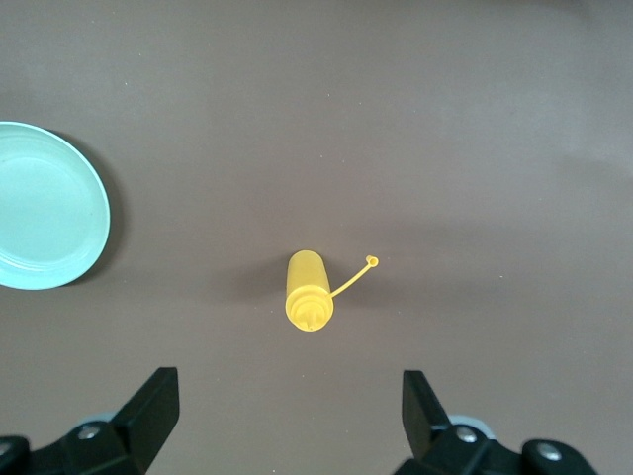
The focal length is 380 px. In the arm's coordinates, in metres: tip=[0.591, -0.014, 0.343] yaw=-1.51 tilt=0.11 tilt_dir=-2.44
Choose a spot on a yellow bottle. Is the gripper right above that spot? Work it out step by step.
Yellow bottle: at (309, 290)
Where the gripper would land: (290, 231)
Offset right in the picture: about 0.017 m
Offset up in the picture: about -0.033 m
Picture right, in the arm's axes = (cos(yaw), sin(yaw)) = (cos(-1.51), sin(-1.51)) = (0.061, -0.998)
Picture up, in the arm's axes = (-sin(yaw), cos(yaw)) = (0.998, 0.061)
Move = offset right * picture right + offset up * picture up = 0.017 * (0.061, -0.998) + (-0.033) * (0.998, 0.061) = (-0.032, -0.019) m
Target = tip + move = (0.591, -0.014) + (-0.032, -0.019) = (0.559, -0.033) m
Distance to move = sqrt((-0.032)^2 + (-0.019)^2) = 0.037 m
Lined up (within 0.02 m)? 0.037 >= 0.02, so no
